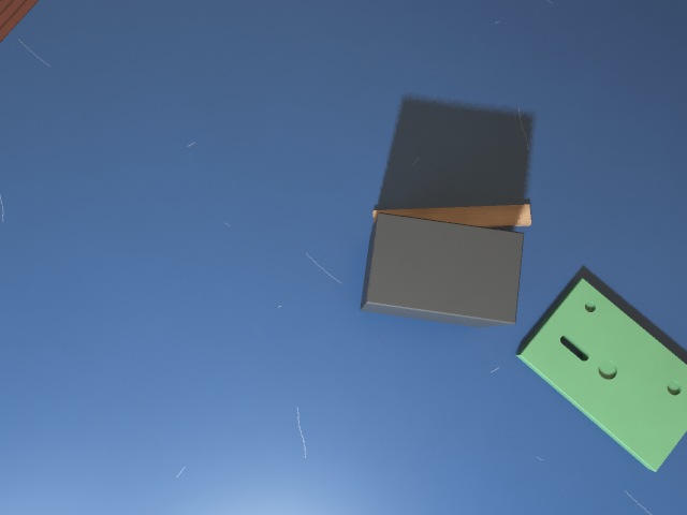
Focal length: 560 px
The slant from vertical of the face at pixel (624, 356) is 90°.
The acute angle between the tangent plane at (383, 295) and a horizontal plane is 0°.
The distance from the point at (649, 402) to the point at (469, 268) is 7 in.
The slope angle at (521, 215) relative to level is 0°.
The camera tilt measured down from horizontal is 81°.
